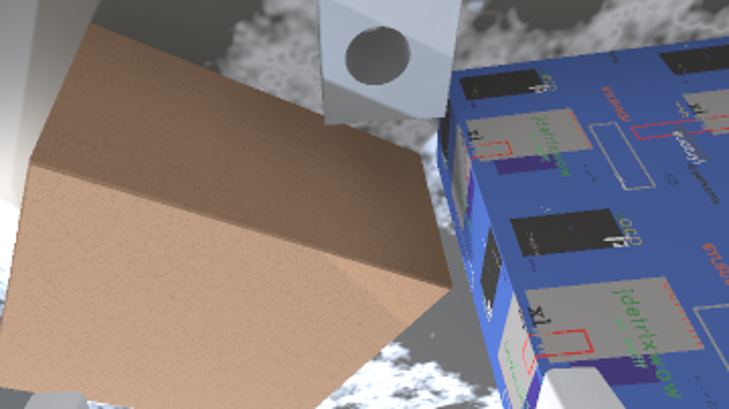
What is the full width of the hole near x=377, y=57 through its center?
2 cm.

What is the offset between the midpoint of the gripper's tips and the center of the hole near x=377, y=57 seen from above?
2 cm.

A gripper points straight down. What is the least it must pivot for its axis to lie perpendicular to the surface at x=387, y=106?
0 degrees.

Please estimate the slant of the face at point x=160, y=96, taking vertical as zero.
0 degrees.

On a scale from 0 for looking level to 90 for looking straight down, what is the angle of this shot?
44 degrees.

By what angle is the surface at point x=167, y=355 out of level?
0 degrees.

